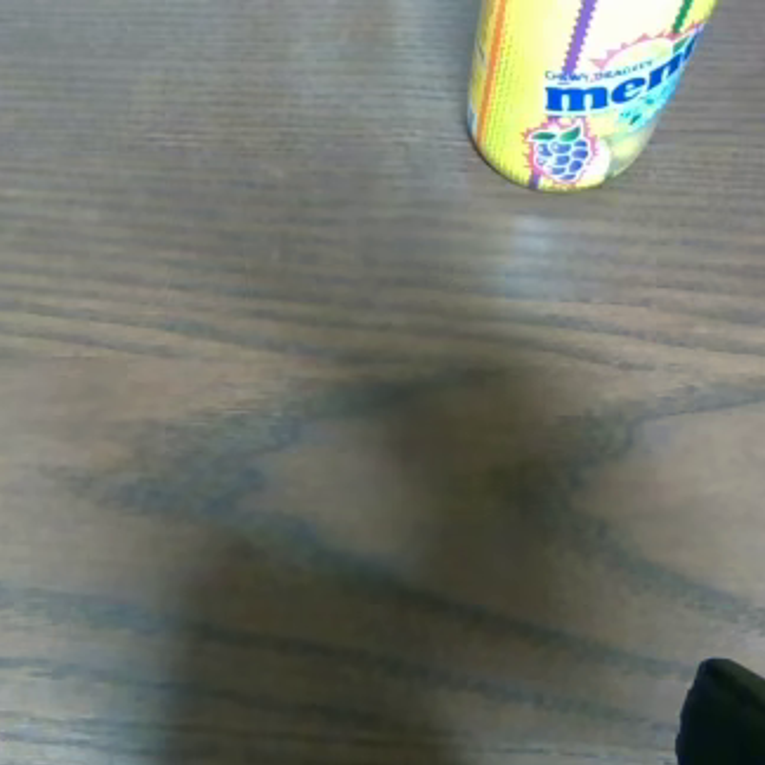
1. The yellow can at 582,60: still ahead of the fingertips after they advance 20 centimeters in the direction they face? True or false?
false
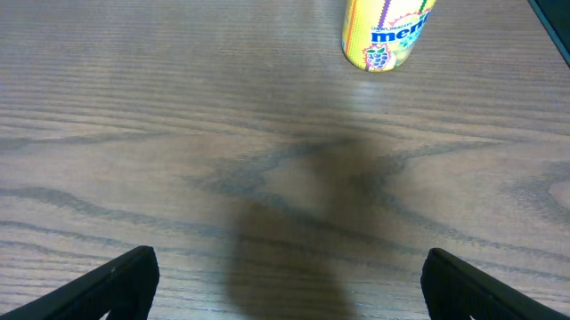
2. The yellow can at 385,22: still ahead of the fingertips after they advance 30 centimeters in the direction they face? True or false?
false
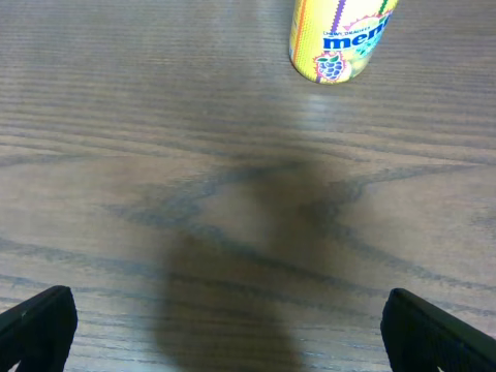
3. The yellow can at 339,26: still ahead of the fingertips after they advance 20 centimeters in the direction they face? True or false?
false
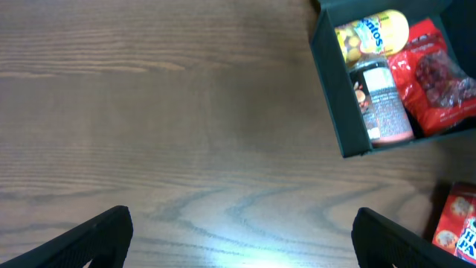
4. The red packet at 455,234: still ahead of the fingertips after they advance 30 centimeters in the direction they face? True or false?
false
